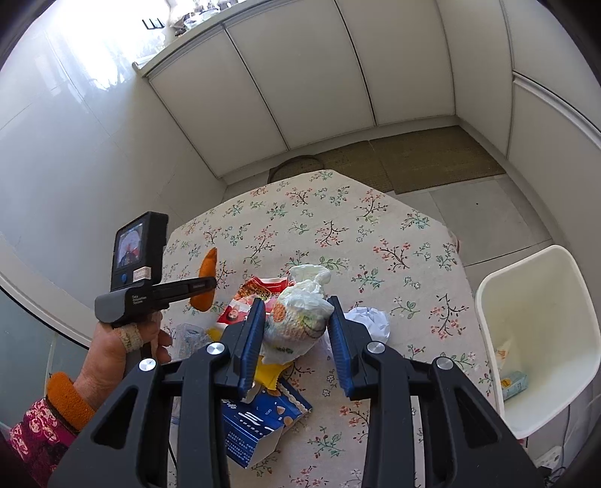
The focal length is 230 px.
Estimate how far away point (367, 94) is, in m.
0.74
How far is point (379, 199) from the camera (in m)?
0.38
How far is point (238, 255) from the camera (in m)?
0.41
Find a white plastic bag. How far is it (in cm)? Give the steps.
Location: (297, 321)
Edge pixels: (274, 306), (325, 329)
Apparent size = sqrt((325 - 274)^2 + (329 - 306)^2) = 56 px
Real size: about 2.9 cm
Distance = focal length * real size / apparent size = 230 * 2.9 / 56 = 11.9 cm
